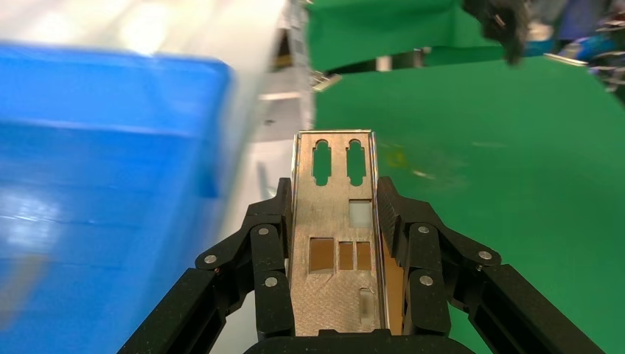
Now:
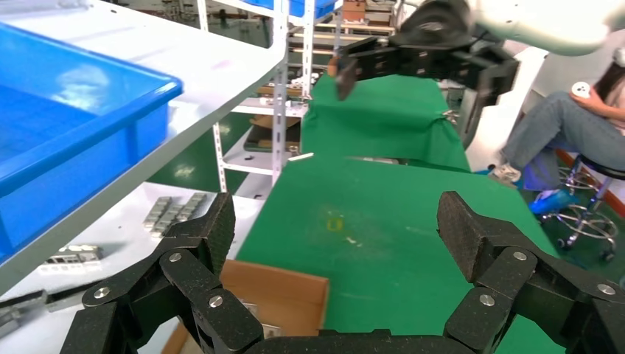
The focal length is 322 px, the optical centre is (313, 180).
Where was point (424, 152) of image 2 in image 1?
[449, 36]
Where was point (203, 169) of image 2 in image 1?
hidden
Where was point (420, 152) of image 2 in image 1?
[444, 36]
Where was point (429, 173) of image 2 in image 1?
[477, 69]
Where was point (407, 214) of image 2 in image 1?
[469, 128]
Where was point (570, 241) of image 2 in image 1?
hidden
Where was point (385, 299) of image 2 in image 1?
[478, 232]
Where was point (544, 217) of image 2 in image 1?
hidden
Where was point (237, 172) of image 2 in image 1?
hidden
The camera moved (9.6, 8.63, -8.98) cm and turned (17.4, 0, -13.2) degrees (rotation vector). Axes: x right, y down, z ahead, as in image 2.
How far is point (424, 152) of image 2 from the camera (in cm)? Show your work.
Same point in image 1: (449, 36)
Lens distortion: small
Corrected for the turn = (449, 36) rotated by (-17.4, 0, 13.2) degrees = (456, 173)
Disparity in x = 456 - 424 = 32 px
Pixels from centre = 456 - 313 = 143 px
Depth = (focal length × move right - pixels from centre × move ahead) / disparity = (322 × 9.6 - 143 × (-8.98)) / 32 = (3091.2 - (-1284.14)) / 32 = 4375.34 / 32 = 136.7 cm
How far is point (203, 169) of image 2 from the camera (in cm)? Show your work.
Same point in image 1: hidden, so can't triangulate
Estimated depth ≈ 224.6 cm
